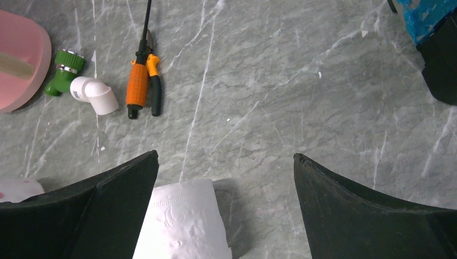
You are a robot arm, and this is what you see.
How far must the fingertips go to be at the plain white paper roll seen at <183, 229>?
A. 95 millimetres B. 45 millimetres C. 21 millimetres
A. 95 millimetres
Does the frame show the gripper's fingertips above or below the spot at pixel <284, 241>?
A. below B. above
B. above
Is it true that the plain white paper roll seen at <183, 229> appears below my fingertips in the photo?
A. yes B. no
A. yes
